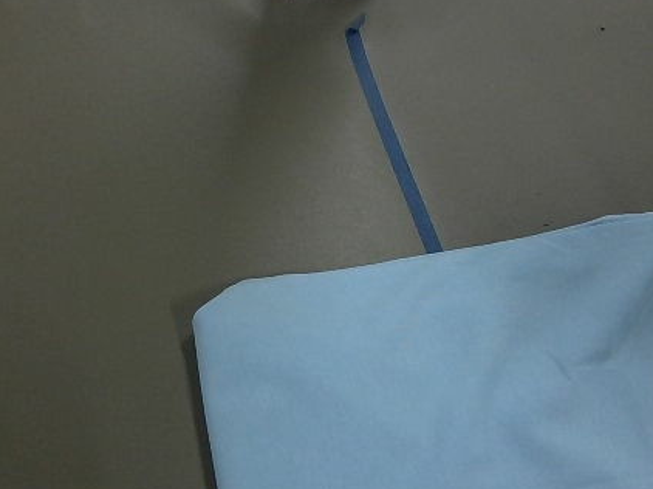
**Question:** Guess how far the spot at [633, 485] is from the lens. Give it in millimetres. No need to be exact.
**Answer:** around 352 mm

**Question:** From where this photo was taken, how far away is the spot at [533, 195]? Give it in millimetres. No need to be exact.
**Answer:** around 432 mm

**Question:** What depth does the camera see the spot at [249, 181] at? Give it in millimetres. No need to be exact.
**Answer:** around 398 mm

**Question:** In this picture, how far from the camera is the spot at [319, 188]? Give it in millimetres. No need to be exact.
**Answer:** around 405 mm

